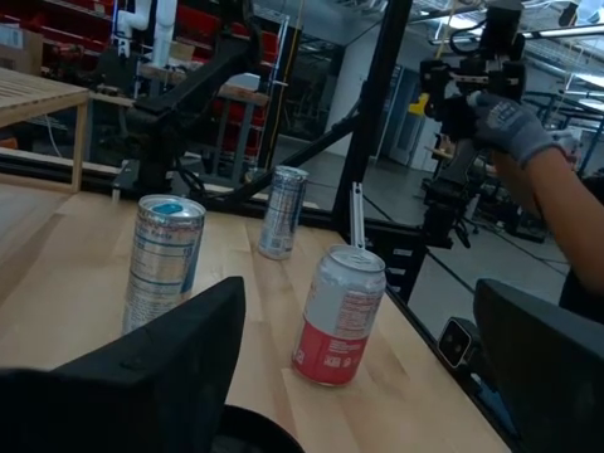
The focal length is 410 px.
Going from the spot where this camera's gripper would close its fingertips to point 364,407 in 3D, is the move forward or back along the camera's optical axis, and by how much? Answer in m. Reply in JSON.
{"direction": "forward", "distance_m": 0.256}

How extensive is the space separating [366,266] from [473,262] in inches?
143.77

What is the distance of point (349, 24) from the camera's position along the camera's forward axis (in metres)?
4.958

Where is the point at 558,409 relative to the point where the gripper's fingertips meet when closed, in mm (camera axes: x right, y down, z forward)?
(30, 14, -36)

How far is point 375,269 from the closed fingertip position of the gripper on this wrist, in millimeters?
247

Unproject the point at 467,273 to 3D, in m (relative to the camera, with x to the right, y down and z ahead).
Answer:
(1.389, 0.396, 3.313)

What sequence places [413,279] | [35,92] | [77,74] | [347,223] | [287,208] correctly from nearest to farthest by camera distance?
[35,92]
[287,208]
[347,223]
[413,279]
[77,74]

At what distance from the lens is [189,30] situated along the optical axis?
354.2 centimetres

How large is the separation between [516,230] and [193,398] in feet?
17.710

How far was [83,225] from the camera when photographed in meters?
0.589

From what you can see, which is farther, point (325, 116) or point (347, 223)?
point (325, 116)

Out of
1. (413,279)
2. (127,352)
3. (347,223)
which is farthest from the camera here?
(413,279)

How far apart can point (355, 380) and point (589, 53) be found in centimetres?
541.0

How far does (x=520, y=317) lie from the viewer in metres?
0.083

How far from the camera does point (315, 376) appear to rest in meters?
0.375

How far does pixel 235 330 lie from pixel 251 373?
30.3cm

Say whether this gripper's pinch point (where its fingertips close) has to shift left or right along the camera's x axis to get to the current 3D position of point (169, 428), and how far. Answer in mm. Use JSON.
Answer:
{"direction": "left", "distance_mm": 40}

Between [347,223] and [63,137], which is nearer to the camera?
[347,223]

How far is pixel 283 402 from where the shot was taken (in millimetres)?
351

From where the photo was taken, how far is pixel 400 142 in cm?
485.9

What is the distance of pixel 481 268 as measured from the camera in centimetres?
349.5

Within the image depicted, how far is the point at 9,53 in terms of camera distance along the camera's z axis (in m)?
2.339

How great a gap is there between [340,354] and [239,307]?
28.3 centimetres

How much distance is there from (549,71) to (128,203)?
16.985 feet

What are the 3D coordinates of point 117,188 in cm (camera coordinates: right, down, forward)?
(-31.1, -6.5, 71.4)

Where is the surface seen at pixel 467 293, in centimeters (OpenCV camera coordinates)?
(124.6, 50.7, 297.1)

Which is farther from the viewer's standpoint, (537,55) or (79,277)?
(537,55)
